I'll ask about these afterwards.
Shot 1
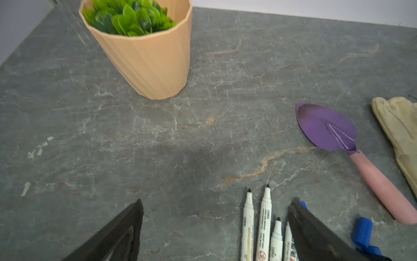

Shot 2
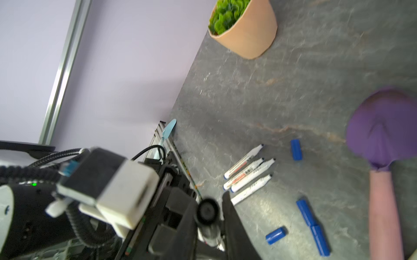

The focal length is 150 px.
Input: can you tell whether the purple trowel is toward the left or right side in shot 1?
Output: right
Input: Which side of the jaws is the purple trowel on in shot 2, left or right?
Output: right
